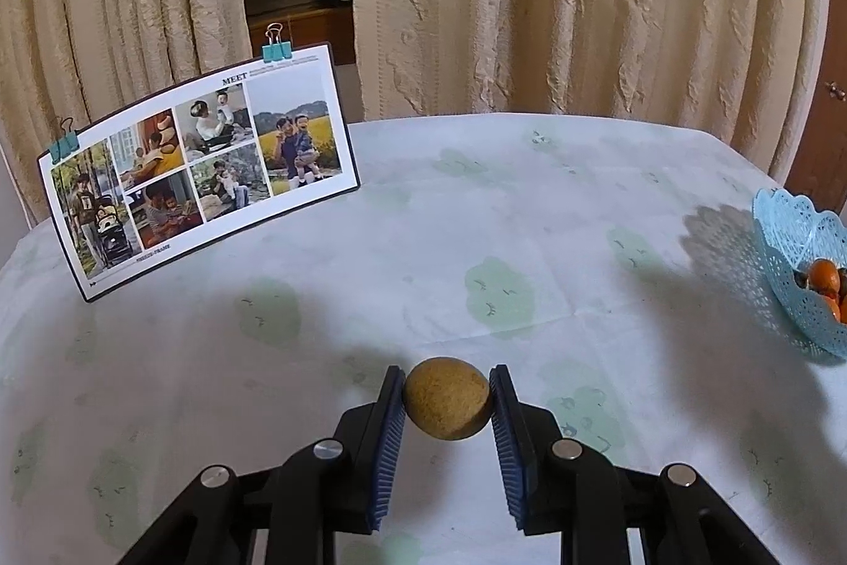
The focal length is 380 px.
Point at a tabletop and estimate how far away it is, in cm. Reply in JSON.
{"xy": [512, 216], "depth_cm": 31.1}
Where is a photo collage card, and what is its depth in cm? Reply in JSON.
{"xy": [203, 167], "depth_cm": 26.5}
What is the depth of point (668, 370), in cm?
19.6
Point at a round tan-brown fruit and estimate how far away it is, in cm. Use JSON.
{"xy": [445, 407], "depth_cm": 10.4}
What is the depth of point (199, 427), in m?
0.167
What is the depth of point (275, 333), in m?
0.220
